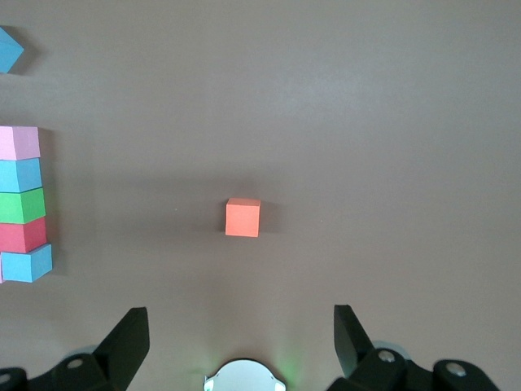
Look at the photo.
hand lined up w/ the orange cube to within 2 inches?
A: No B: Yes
B
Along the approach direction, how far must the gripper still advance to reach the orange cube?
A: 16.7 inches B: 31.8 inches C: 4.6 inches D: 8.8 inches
A
